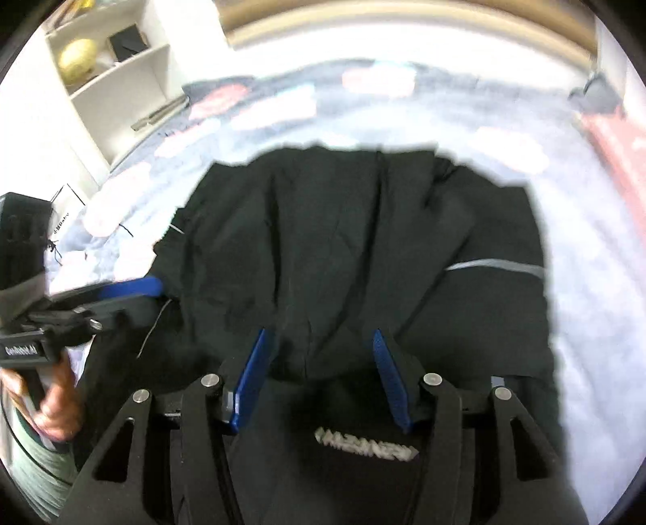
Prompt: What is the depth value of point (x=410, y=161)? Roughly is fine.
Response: 0.20 m

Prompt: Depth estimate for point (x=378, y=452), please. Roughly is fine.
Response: 0.13 m

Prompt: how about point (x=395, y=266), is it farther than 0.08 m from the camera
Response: yep

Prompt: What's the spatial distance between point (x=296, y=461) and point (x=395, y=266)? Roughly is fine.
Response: 0.15 m

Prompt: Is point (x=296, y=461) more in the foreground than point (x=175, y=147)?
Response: yep

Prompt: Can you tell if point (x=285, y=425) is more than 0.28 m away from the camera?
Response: nope

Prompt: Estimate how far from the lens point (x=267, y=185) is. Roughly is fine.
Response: 0.19 m

